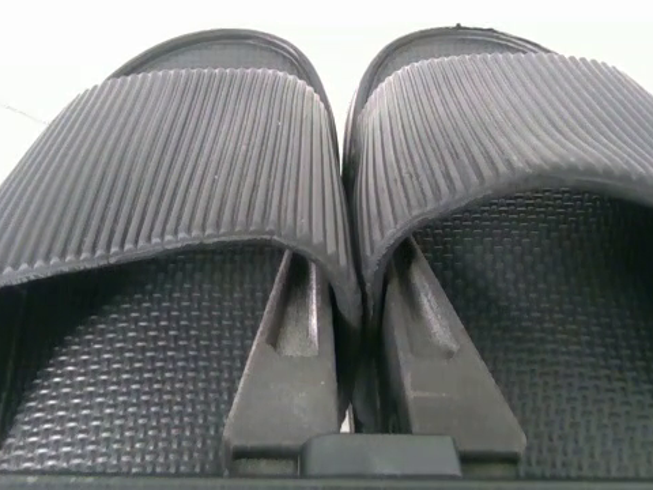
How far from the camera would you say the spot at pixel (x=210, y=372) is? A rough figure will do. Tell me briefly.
It's about 15 cm away.
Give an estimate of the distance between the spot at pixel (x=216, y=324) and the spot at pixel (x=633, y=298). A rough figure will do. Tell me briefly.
My estimate is 15 cm.
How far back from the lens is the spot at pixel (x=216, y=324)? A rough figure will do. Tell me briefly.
The camera is 16 cm from the spot at pixel (x=216, y=324).
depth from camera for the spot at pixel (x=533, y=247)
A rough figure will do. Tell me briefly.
The camera is 17 cm from the spot at pixel (x=533, y=247).
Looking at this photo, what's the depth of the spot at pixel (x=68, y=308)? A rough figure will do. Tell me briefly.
It's about 16 cm away.
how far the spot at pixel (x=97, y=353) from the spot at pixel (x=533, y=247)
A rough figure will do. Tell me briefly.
16 cm or so.
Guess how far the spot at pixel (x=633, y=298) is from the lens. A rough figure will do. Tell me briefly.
Roughly 16 cm from the viewpoint.
